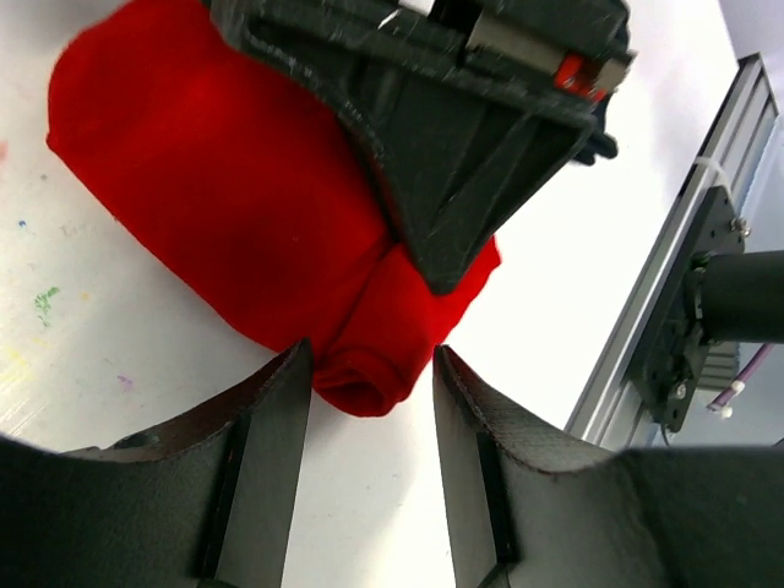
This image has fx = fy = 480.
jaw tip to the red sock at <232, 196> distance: 6.6 centimetres
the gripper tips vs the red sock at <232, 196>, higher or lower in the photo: lower
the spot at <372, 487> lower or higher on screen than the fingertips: lower
